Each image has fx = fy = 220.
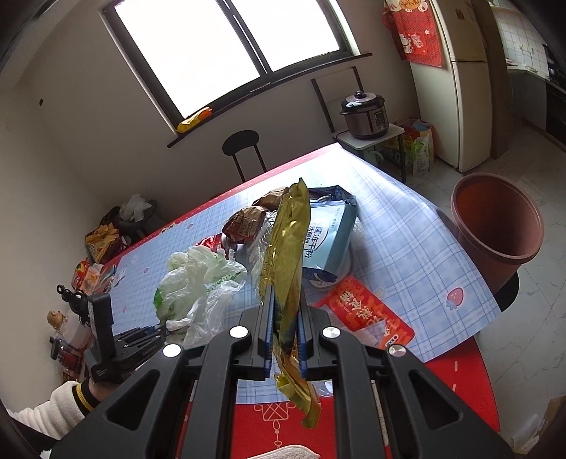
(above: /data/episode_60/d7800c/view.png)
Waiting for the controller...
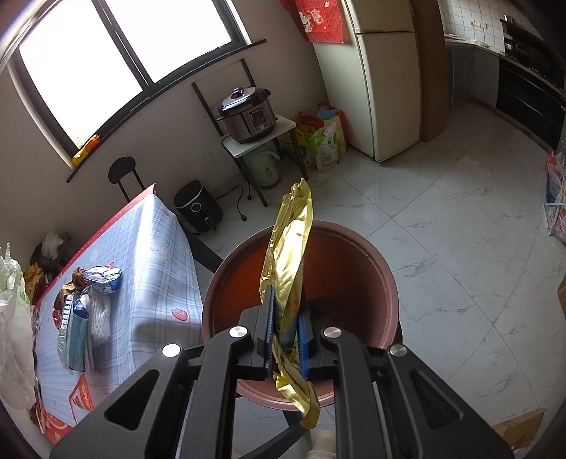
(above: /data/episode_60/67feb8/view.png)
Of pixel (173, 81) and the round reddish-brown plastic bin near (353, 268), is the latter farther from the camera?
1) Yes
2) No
2) No
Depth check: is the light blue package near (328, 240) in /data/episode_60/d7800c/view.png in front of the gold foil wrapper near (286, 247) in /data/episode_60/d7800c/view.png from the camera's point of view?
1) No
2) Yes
1) No
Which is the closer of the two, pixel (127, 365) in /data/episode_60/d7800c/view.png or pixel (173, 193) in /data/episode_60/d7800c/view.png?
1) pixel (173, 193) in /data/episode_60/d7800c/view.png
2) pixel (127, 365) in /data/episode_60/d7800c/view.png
2) pixel (127, 365) in /data/episode_60/d7800c/view.png
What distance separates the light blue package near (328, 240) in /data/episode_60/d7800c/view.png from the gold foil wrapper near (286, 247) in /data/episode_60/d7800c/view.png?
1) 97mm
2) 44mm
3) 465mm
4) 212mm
4) 212mm
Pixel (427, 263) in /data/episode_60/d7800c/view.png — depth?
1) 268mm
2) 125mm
1) 268mm
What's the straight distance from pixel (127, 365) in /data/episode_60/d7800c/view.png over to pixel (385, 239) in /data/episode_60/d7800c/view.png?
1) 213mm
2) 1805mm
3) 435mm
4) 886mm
3) 435mm
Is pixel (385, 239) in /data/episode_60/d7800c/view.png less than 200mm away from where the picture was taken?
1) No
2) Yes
1) No
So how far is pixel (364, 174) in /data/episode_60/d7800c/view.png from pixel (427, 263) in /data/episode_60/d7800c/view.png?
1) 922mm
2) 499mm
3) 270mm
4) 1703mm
3) 270mm
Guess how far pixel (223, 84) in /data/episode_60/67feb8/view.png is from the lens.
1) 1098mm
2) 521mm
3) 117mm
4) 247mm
1) 1098mm
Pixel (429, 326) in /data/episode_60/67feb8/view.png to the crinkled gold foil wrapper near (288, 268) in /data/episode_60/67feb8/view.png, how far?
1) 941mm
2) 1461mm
1) 941mm
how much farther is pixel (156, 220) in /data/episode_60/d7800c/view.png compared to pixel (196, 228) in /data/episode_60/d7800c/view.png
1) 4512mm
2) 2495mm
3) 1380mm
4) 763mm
4) 763mm
